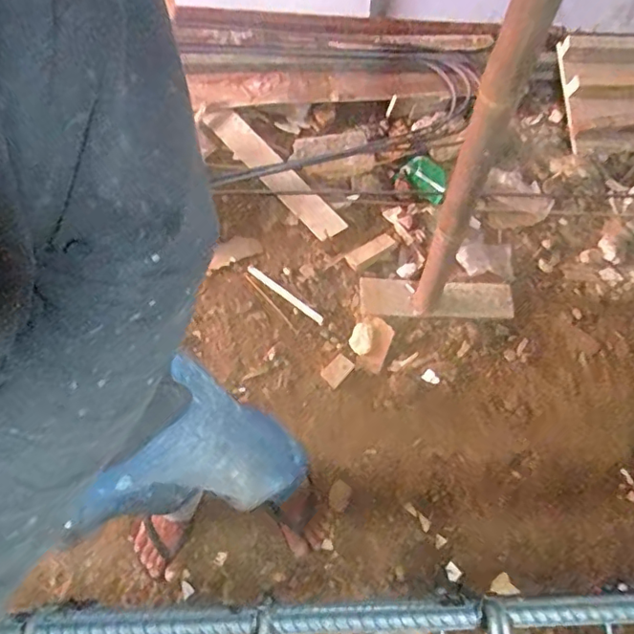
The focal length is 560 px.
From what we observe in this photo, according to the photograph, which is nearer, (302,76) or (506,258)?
(506,258)

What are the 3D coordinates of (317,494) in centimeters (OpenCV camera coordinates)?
(0.2, 39.8, 125.2)

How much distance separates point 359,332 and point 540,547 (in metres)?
0.627

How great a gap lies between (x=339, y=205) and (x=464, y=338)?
50.3cm

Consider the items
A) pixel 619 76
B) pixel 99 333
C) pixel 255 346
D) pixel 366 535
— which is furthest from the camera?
pixel 619 76

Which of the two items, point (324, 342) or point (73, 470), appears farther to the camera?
point (324, 342)

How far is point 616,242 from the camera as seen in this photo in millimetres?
1512

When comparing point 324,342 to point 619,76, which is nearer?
point 324,342

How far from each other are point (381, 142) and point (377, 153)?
3.2 cm

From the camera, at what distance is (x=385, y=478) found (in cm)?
127.1

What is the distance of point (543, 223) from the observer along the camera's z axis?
1.579 m

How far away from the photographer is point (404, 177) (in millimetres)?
1620

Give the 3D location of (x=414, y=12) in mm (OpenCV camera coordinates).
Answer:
(290, -905, 1672)

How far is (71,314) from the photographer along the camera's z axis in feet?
1.050

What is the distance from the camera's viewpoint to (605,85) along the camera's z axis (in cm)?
173.3

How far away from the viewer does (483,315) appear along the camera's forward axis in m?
1.426

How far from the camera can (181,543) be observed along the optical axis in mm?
1192

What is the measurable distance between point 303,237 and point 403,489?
692 millimetres

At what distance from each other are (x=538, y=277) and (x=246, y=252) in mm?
782

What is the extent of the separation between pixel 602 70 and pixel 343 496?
150.8cm

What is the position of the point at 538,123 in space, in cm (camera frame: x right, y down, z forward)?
(67.7, -58.9, 171.5)

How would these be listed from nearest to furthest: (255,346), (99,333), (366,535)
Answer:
(99,333), (366,535), (255,346)

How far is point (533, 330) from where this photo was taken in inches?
55.40
